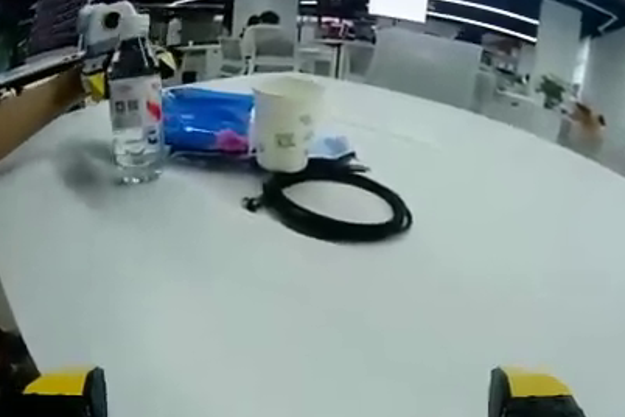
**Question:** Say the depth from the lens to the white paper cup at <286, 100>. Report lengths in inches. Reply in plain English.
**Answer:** In this image, the depth of the white paper cup at <286, 100> is roughly 10.9 inches.

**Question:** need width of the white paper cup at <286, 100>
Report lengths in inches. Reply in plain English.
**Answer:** A gripper closing on the white paper cup at <286, 100> needs an opening of about 2.3 inches.

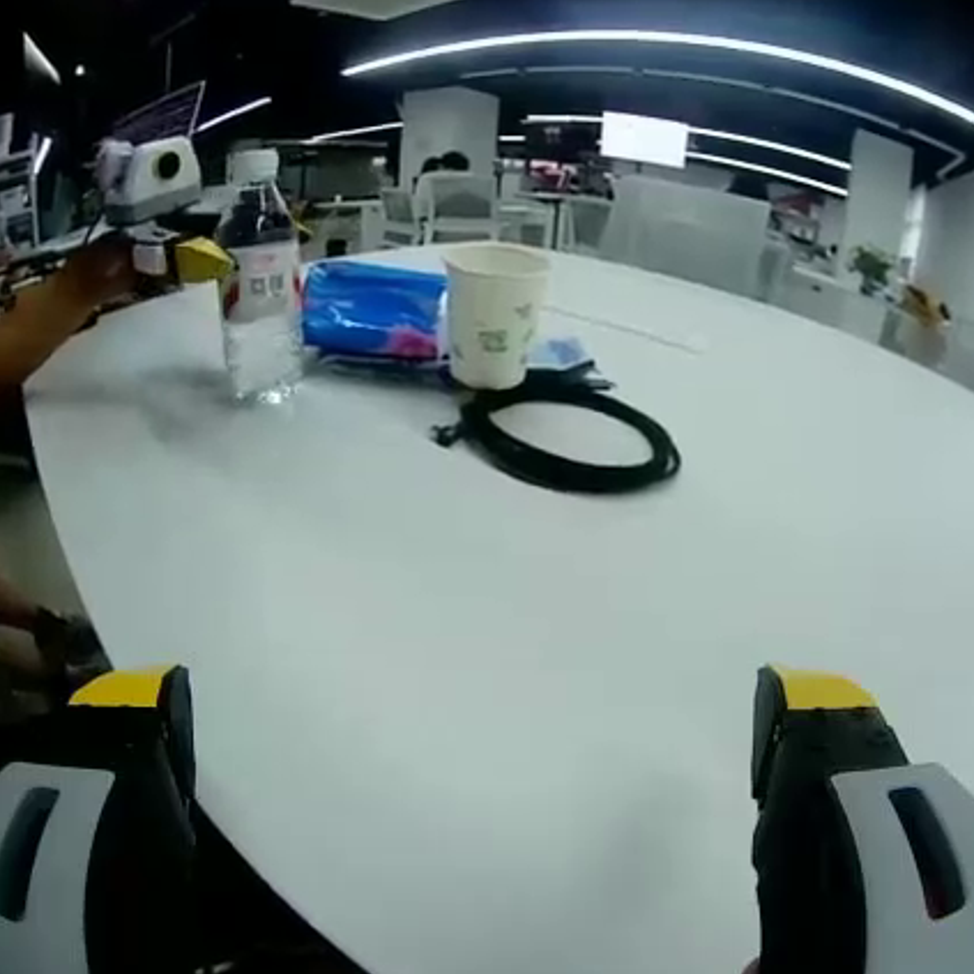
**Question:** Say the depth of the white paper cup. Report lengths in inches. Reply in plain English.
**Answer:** In this image, the depth of the white paper cup is roughly 10.9 inches.

